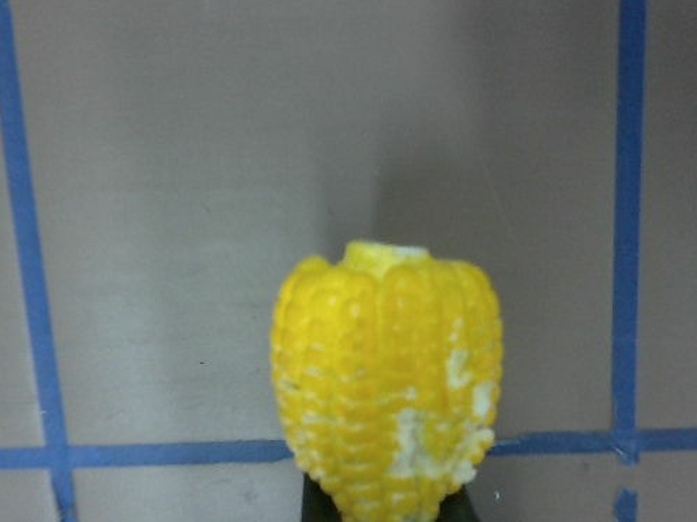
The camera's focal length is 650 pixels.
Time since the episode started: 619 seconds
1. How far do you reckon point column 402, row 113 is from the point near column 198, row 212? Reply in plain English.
The point near column 198, row 212 lies at a distance from point column 402, row 113 of about 9.3 cm.
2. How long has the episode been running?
619 seconds
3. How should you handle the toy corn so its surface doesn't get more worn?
Grip it gently but firmly and avoid scraping it, since its yellow coating already has pale worn patches.
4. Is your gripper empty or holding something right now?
It looks like the gripper is holding something at the bottom of the view.
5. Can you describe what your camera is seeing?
A yellow corn-shaped object with pale patches is at the dark gripper tips, above a grey-brown surface marked with lines of blue tape.
